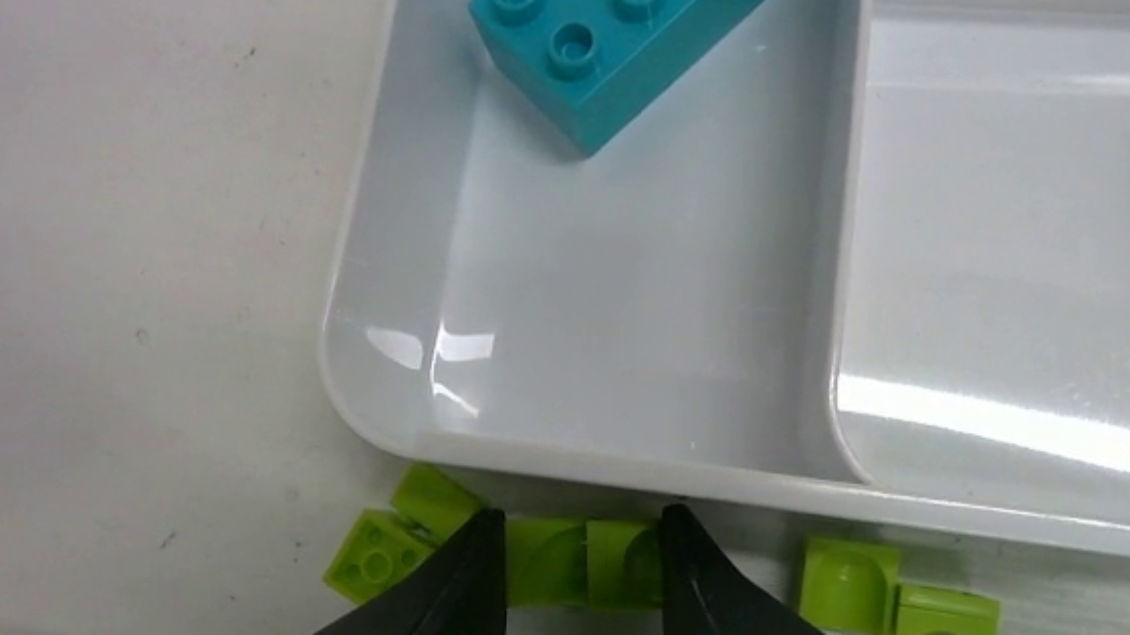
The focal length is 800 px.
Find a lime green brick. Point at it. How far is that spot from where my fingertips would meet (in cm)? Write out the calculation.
Where the fingertips would meet: pixel (585, 526), depth ≈ 14.9 cm
Lime green brick: pixel (382, 553), depth ≈ 14.9 cm
Forward = object depth − fingertip depth = 14.9 − 14.9 = 0.0 cm
Right of the fingertips ≈ -3.8 cm
Down from the fingertips ≈ 0.5 cm
Distance = √(forward² + right² + down²) = √(0.0² + (-3.8)² + 0.5²) = 3.8 cm
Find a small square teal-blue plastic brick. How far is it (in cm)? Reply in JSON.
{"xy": [598, 19], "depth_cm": 14.5}
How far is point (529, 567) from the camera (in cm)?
14.3
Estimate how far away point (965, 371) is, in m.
0.15
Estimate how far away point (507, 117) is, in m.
0.17
